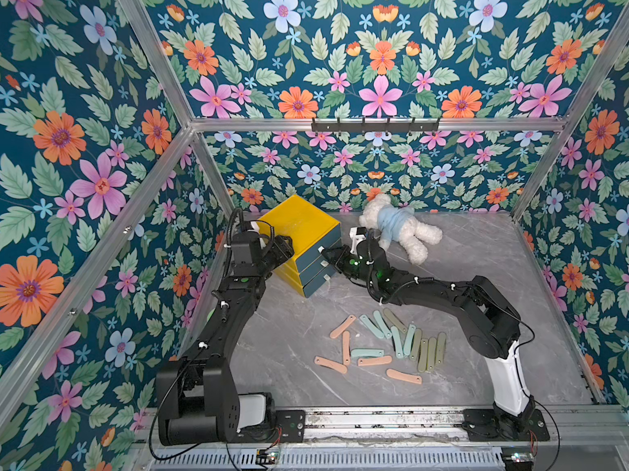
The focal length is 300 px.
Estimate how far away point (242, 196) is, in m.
1.201
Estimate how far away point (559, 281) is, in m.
1.018
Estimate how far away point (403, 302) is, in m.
0.700
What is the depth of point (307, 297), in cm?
97.6
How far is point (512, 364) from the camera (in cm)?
57.7
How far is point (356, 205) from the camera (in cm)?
122.9
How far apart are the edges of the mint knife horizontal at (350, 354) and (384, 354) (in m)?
0.098
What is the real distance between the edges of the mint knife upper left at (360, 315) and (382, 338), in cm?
9.5
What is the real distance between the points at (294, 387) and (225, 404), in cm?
42.3
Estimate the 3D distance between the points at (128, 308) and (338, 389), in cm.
57.3
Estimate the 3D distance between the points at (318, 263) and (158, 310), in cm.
47.0
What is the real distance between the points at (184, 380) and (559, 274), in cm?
111.7
